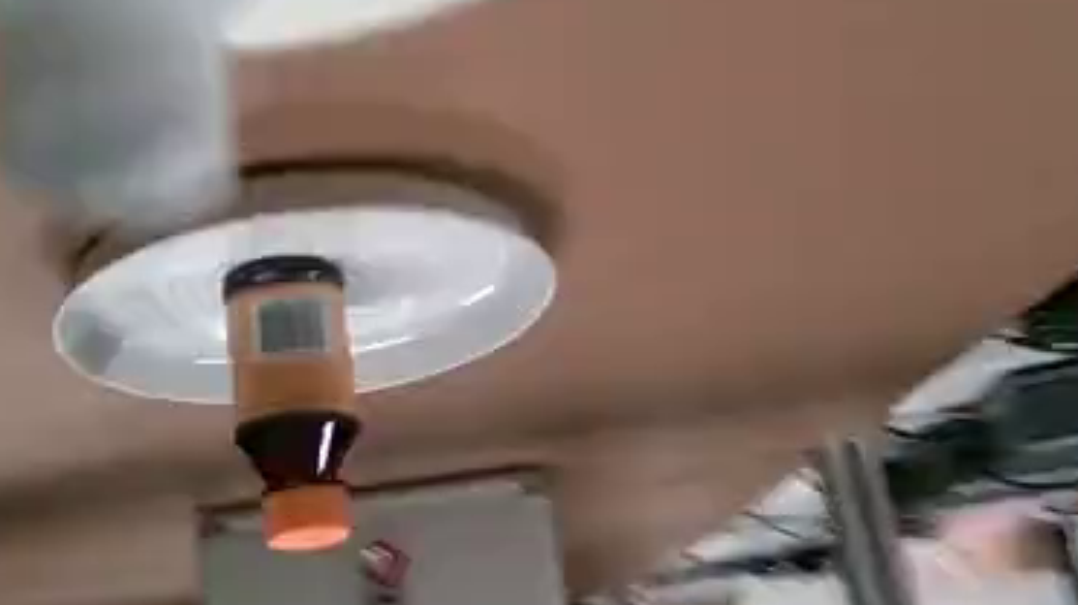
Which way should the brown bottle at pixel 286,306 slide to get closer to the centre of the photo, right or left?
right
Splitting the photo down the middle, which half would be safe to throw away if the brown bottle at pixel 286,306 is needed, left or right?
right
